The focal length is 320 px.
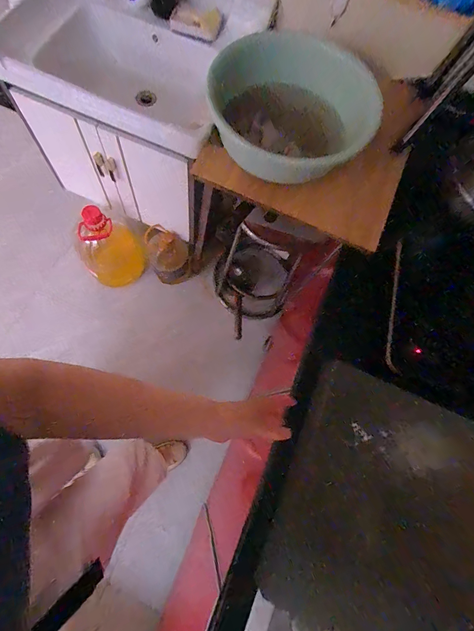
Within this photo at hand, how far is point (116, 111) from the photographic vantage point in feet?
2.31

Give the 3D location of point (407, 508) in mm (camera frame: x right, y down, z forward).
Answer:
(328, 372, 666)

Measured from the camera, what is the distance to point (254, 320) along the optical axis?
4.413 feet

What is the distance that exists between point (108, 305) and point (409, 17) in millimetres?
1302

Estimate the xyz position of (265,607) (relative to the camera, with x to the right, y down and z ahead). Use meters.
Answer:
(0.042, 0.459, 0.530)

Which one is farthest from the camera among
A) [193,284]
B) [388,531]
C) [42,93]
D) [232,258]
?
[193,284]

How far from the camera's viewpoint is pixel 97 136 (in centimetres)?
80.7

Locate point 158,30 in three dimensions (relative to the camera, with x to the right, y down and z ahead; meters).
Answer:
(-0.215, -0.777, 0.818)

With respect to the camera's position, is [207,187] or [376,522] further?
[207,187]

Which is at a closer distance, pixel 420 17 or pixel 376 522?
pixel 376 522

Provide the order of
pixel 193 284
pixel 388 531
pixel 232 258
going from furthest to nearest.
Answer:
pixel 193 284 > pixel 232 258 > pixel 388 531

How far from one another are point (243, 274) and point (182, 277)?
257 mm

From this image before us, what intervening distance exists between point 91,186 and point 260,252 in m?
0.62

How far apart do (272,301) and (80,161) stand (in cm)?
82.9

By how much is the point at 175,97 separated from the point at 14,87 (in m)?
0.55

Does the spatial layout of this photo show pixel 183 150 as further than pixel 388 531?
Yes

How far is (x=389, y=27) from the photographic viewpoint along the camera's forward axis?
78.5 centimetres

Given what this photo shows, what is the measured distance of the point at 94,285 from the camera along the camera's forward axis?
4.189 feet

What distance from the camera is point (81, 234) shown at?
3.511 ft

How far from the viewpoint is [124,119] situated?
719mm

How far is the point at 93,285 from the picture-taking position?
127.8 cm

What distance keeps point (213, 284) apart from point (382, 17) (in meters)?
0.93

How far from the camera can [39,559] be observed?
0.65 meters
